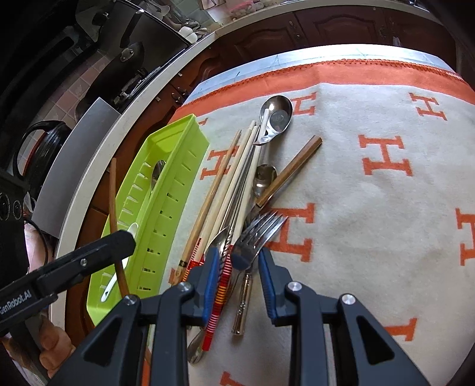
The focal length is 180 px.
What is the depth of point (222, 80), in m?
0.357
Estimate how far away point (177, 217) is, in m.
0.196
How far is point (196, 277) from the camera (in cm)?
8.9
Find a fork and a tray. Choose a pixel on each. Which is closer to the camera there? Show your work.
Fork: pixel (264, 225), depth ≈ 13.6 cm
Tray: pixel (180, 144), depth ≈ 18.9 cm
Comparison: 13.6 < 18.9
Answer: fork
